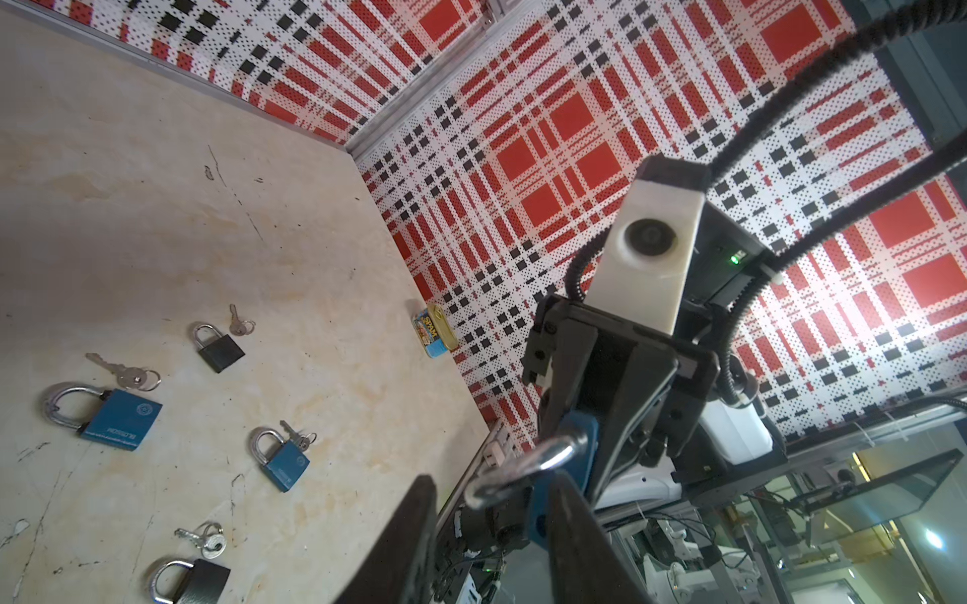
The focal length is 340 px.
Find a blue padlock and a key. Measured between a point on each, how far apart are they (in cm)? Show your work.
Blue padlock: at (287, 464), depth ≈ 36.1 cm
Key: at (132, 376), depth ≈ 29.7 cm
Difference across the image ≈ 14.0 cm
Depth difference = 36.1 - 29.7 = 6.4 cm
Total distance = √(difference across the image² + depth difference²) = √(14.0² + 6.4²) = 15.4 cm
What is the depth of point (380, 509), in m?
0.447
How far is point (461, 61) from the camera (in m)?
0.770
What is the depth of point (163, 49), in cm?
49.8
